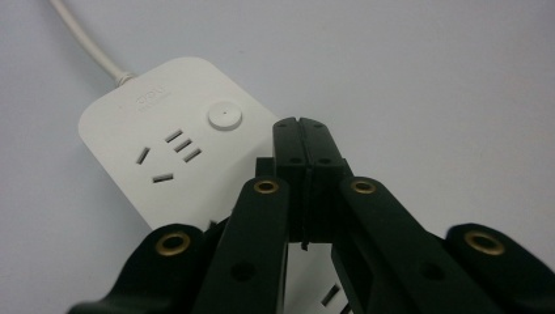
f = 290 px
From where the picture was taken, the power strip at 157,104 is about 12.6 cm away.
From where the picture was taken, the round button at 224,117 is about 12.3 cm away.
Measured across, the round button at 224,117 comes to 1.4 cm.
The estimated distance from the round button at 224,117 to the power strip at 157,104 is 3.1 cm.
